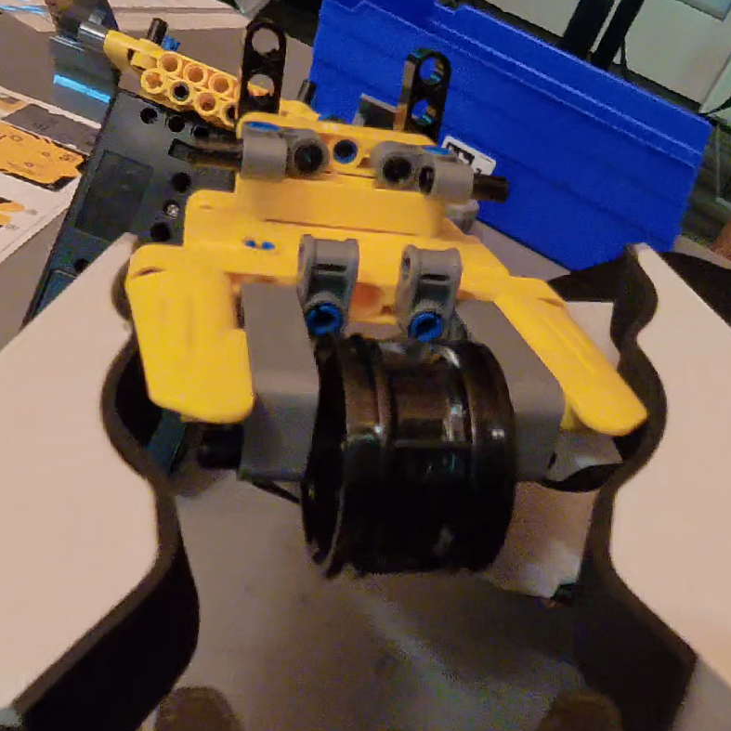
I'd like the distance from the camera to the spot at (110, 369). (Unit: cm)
roughly 9.9 centimetres
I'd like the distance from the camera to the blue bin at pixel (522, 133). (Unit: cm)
roughly 48.3 centimetres
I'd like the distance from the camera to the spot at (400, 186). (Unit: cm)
roughly 13.4 centimetres
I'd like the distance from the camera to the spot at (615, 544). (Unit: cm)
roughly 7.5 centimetres
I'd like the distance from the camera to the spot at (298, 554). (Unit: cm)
roughly 24.8 centimetres
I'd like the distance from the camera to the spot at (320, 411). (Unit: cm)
roughly 10.1 centimetres
